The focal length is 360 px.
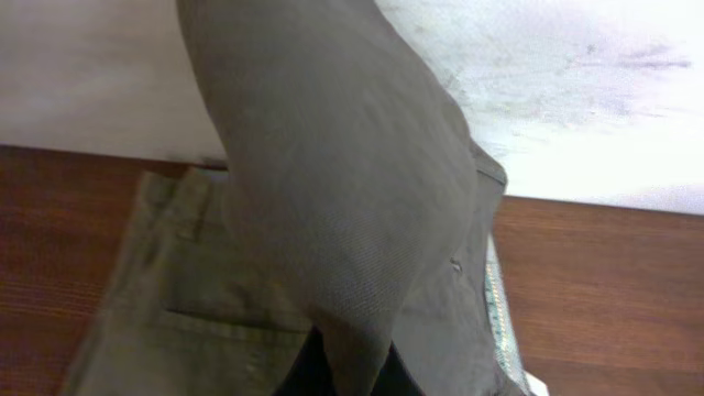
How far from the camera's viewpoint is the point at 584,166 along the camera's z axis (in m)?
0.320

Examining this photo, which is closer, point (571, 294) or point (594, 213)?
point (571, 294)

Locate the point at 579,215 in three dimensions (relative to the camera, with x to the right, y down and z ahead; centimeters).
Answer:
(23.3, 1.7, 36.6)

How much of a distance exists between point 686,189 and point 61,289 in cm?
56.9

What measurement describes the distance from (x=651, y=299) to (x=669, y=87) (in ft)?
0.683

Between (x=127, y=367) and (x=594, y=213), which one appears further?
(x=594, y=213)

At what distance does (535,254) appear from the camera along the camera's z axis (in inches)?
13.44

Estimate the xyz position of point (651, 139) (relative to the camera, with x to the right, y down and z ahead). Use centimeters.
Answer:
(23.6, -4.7, 28.0)

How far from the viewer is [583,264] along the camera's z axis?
0.341 meters

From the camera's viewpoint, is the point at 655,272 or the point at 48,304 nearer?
the point at 48,304

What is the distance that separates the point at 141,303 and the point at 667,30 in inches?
15.54

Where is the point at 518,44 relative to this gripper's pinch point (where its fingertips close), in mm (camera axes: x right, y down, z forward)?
(99, -126, 115)

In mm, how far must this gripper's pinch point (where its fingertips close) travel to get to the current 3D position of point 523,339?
271

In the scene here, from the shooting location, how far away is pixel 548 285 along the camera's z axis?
329 mm

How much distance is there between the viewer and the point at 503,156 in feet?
1.031

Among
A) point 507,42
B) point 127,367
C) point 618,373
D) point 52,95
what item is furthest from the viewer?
point 618,373

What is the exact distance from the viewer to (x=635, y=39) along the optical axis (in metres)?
0.203

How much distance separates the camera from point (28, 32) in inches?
8.98

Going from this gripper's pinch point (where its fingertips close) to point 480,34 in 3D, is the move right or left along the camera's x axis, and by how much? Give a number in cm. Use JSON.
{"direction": "right", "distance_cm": 7.5}

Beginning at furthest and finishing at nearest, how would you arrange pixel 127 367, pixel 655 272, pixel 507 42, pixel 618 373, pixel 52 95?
1. pixel 655 272
2. pixel 618 373
3. pixel 52 95
4. pixel 127 367
5. pixel 507 42

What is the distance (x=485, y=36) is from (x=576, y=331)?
0.870ft

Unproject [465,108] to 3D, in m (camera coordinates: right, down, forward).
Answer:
(0.083, -0.067, 0.262)

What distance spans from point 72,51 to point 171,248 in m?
0.160

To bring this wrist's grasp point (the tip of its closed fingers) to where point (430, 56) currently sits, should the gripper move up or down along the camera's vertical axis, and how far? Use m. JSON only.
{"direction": "up", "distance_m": 0.123}

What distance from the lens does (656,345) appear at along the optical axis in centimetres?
31.3

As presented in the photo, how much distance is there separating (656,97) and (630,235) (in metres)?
0.178

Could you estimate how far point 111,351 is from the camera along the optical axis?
10.38 inches
